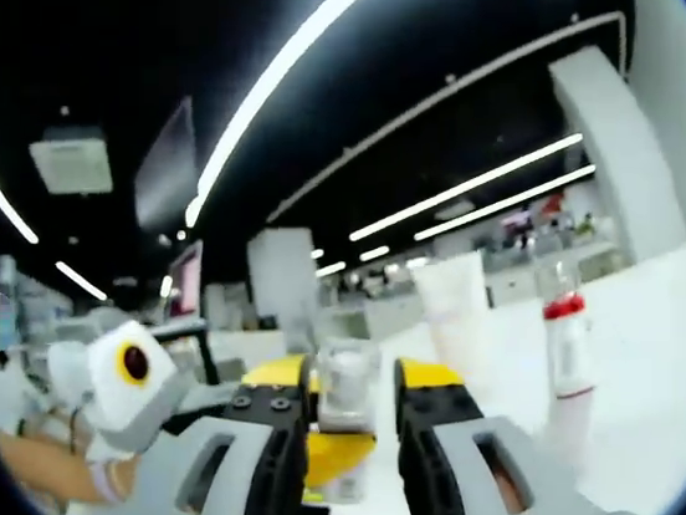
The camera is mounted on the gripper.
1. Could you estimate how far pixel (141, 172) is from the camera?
The camera is 89.2 cm from pixel (141, 172).
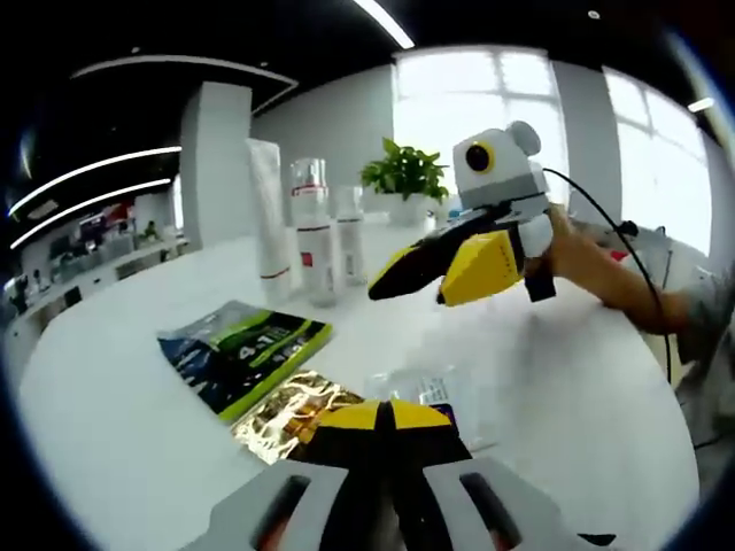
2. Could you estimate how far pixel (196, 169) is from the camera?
The camera is 171.5 cm from pixel (196, 169).
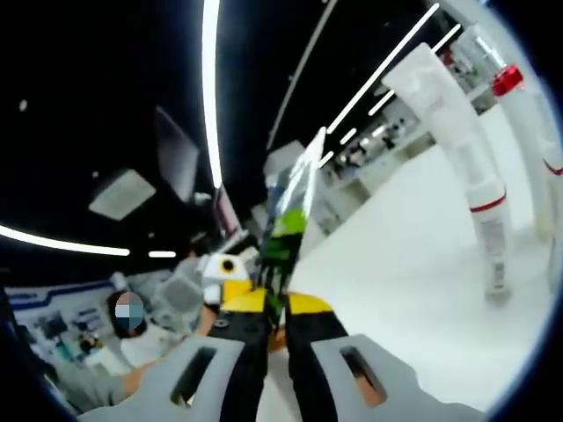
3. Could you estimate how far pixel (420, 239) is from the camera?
The camera is 21.6 cm from pixel (420, 239).
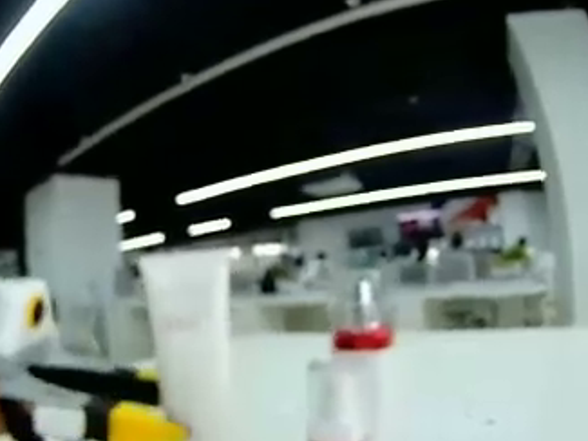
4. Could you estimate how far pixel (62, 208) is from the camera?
The camera is 398.4 cm from pixel (62, 208).
